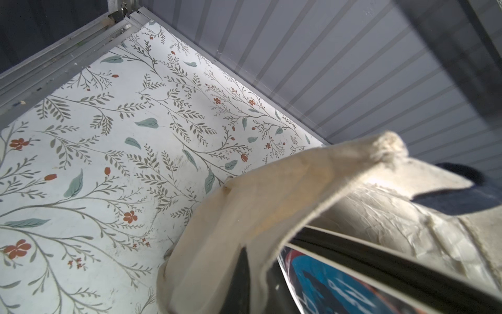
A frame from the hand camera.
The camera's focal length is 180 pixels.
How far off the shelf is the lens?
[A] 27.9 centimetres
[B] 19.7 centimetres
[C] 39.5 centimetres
A
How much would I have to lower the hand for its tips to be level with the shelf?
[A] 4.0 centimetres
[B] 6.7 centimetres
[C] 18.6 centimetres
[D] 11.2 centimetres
C
